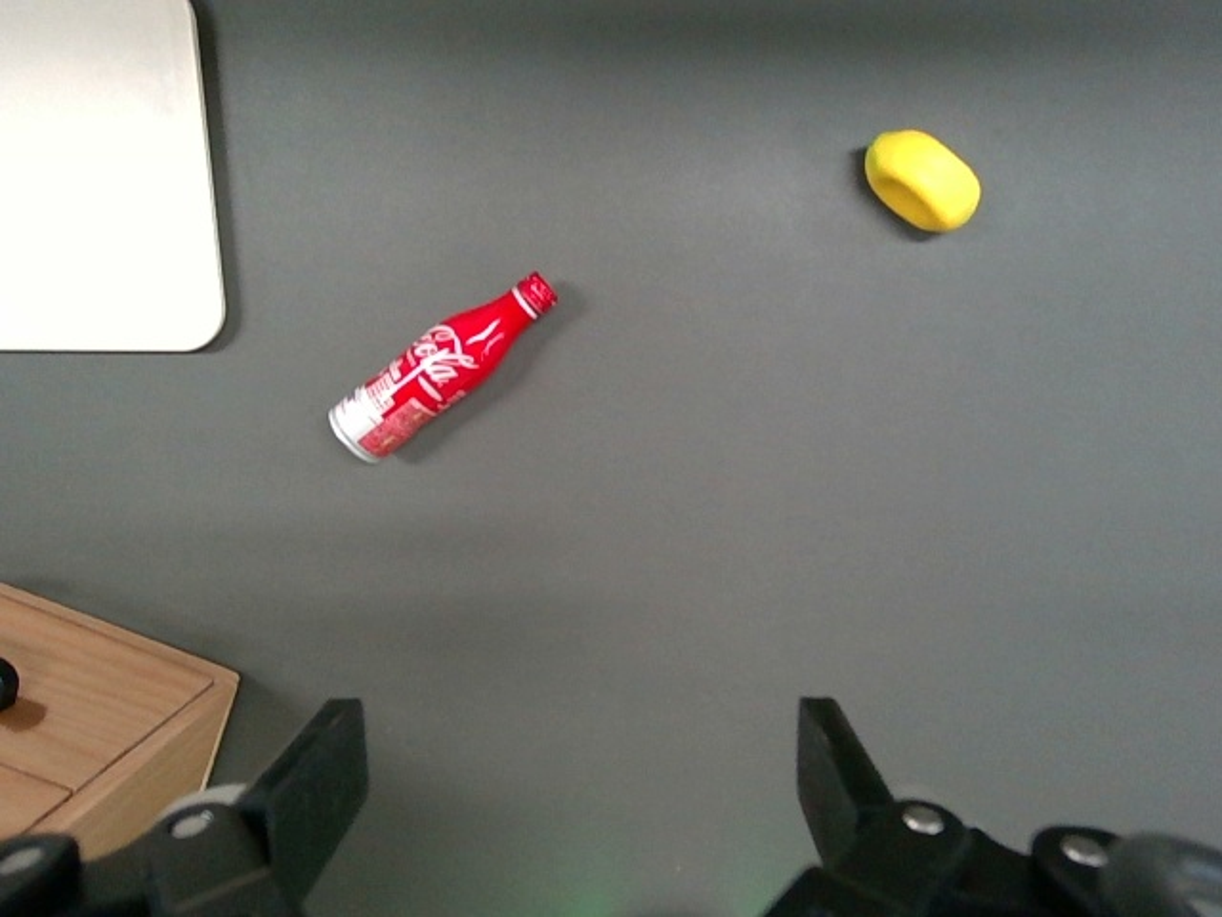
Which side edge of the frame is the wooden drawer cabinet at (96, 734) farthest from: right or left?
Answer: Right
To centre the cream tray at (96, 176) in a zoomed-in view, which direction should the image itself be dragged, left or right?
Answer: Right
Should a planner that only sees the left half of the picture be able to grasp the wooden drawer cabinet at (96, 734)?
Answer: Yes
